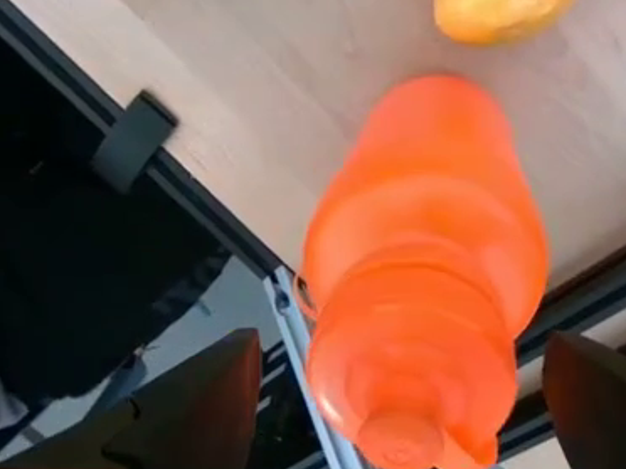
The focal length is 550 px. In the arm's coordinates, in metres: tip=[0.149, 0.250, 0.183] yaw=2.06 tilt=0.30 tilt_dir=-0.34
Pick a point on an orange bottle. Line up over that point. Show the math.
Orange bottle: pixel (419, 289)
Where the gripper would land: (399, 349)
Offset right in the picture ≈ 0.002 m
Offset up in the picture ≈ 0.007 m
Picture right, in the arm's axes = (cos(yaw), sin(yaw)) = (cos(2.06), sin(2.06)) = (-0.470, 0.883)
Picture up, in the arm's axes = (-sin(yaw), cos(yaw)) = (-0.883, -0.470)
Move = offset right × picture right + offset up × picture up = 0.002 × (-0.470, 0.883) + 0.007 × (-0.883, -0.470) = (-0.007, -0.002) m
Goal = tip + move = (0.149, 0.250) + (-0.007, -0.002) = (0.142, 0.248) m
Distance to move = √((-0.007)² + (-0.002)²) = 0.007 m
Lined up to begin with (within 0.02 m)? 0.007 < 0.02, so yes
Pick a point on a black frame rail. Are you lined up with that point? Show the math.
Black frame rail: pixel (211, 210)
Where the gripper would land: (399, 349)
Offset right in the picture ≈ -0.129 m
Offset up in the picture ≈ -0.068 m (measured parallel to the ground, though from here the point appears above the landing spot)
Picture right, in the arm's axes = (cos(yaw), sin(yaw)) = (cos(2.06), sin(2.06)) = (-0.470, 0.883)
Picture up, in the arm's axes = (-sin(yaw), cos(yaw)) = (-0.883, -0.470)
Move = offset right × picture right + offset up × picture up = -0.129 × (-0.470, 0.883) + (-0.068) × (-0.883, -0.470) = (0.121, -0.082) m
Goal = tip + move = (0.149, 0.250) + (0.121, -0.082) = (0.270, 0.168) m
Distance to move = √(0.121² + (-0.082)²) = 0.146 m
Lined up (within 0.02 m)? 0.146 ≥ 0.02, so no
